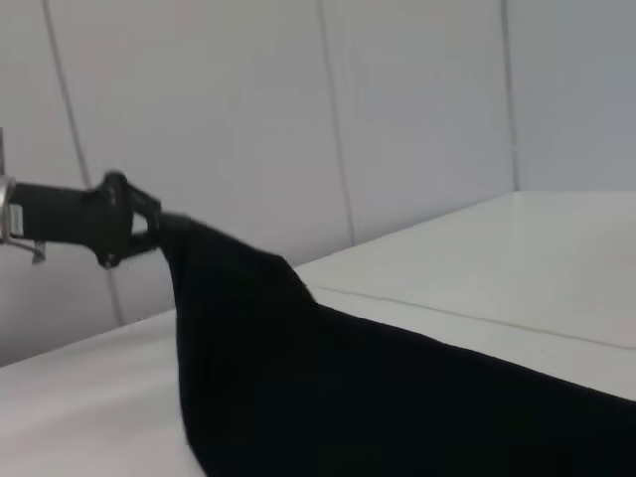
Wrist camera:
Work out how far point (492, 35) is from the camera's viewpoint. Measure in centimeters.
111.1
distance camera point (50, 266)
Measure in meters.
0.759
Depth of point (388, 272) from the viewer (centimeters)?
79.1
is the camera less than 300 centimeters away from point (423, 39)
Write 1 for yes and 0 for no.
1
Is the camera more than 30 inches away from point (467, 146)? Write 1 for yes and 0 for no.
1
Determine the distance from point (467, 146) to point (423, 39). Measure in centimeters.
21.2
